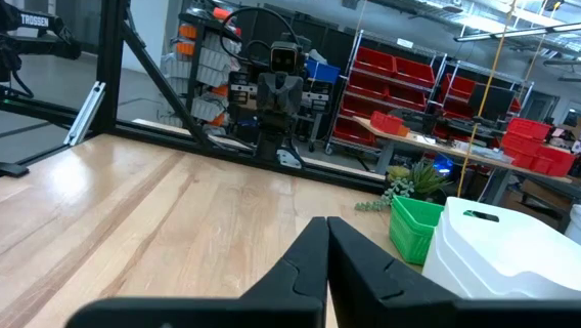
[request] For this photo, is the spot at (350, 248) or the spot at (456, 88) closer to the camera?
[reply] The spot at (350, 248).
[request] Quick one: how much further out is the spot at (439, 139) than the spot at (533, 232), in mm?
[reply] 2368 mm.
[request] Which is at less depth: the spot at (257, 180) or the spot at (369, 324)?
[reply] The spot at (369, 324).
[request] Straight-line distance, the spot at (369, 324) to the spot at (456, 88), in mm?
[reply] 3993 mm.
[request] the depth at the spot at (466, 228), in mm?
[reply] 423 mm.
